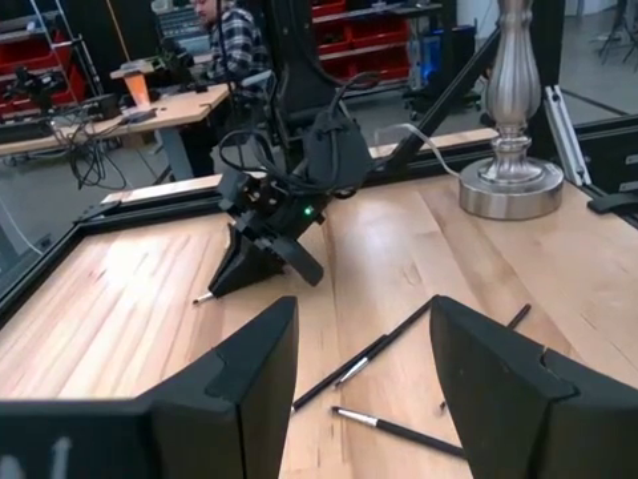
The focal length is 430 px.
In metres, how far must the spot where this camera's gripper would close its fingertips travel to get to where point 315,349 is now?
0.285

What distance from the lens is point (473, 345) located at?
8.1 cm

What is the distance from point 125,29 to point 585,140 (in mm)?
4934

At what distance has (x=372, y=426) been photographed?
0.999 ft

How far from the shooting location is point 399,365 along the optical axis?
13.77 inches

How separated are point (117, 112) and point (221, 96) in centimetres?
51.3

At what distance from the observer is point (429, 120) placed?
646 millimetres

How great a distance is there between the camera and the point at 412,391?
1.066 feet

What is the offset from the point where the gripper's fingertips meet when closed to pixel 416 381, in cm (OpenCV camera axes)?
(6.4, 9.0, 22.3)

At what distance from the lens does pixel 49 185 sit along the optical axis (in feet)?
13.006

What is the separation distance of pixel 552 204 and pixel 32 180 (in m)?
4.848

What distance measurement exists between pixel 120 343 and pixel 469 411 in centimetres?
43.1

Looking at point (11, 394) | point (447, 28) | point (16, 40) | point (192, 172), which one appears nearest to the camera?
point (11, 394)

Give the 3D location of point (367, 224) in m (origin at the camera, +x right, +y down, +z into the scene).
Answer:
(0.065, -0.020, 0.573)

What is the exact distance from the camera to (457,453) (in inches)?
10.77

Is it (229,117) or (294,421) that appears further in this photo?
(229,117)

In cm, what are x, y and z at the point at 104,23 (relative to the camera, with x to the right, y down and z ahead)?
(-218.6, -219.9, 441.0)

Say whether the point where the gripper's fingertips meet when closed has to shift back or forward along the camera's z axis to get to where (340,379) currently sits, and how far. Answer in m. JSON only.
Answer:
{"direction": "forward", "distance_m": 0.235}

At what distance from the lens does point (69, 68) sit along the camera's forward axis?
4462 mm

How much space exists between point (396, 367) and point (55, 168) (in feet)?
16.619

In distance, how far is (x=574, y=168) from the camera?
582mm

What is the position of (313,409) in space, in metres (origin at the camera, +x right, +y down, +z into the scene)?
(-0.005, 0.129, 0.327)

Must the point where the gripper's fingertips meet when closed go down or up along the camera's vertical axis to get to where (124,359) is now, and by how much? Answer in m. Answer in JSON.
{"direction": "down", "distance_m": 0.096}

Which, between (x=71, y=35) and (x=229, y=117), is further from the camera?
(x=71, y=35)

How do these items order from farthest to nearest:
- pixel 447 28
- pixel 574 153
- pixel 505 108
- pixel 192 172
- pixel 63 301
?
pixel 447 28 → pixel 192 172 → pixel 574 153 → pixel 63 301 → pixel 505 108

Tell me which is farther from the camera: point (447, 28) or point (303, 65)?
point (447, 28)

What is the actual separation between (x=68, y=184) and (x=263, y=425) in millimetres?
4477
